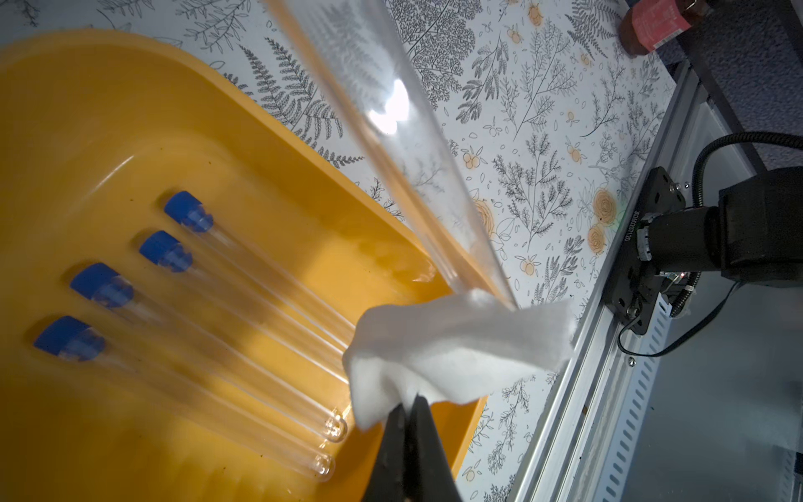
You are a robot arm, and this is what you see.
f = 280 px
The along-axis distance from the fingertips to the yellow tray at (129,109) works out to 3.4 inches.
Aiming the tool tip at the yellow tray at (129,109) without moving forward requires 5.2 inches left and 3.3 inches up.
